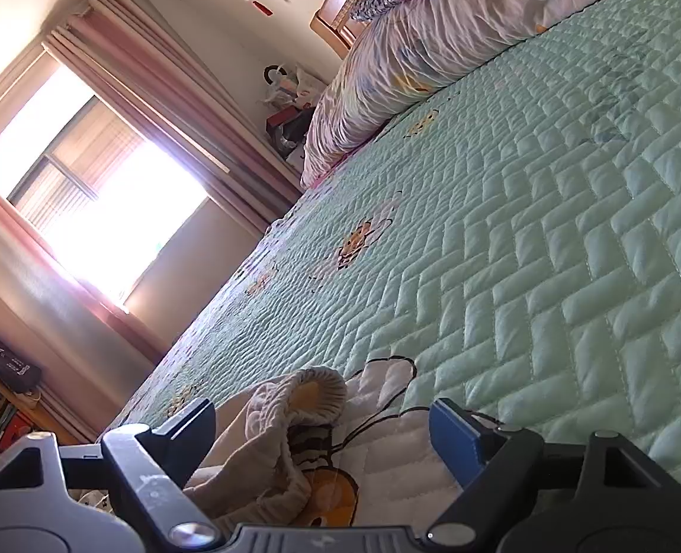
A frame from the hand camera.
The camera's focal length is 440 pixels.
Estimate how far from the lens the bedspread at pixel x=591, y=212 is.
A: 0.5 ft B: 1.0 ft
A: 0.5 ft

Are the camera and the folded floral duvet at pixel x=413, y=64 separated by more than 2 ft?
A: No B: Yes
B: Yes

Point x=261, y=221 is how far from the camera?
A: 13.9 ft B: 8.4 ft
B: 8.4 ft

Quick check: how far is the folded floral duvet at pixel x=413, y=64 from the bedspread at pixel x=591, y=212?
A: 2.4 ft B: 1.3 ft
A: 2.4 ft

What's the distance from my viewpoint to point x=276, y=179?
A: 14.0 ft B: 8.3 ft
B: 8.3 ft

